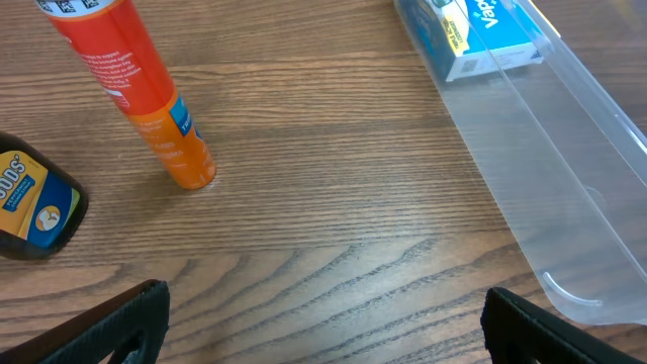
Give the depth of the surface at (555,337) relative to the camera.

About 6.6 cm.

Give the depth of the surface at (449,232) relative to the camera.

About 20.1 cm.

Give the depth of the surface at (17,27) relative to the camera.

About 28.5 cm.

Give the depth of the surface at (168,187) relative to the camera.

About 21.3 cm.

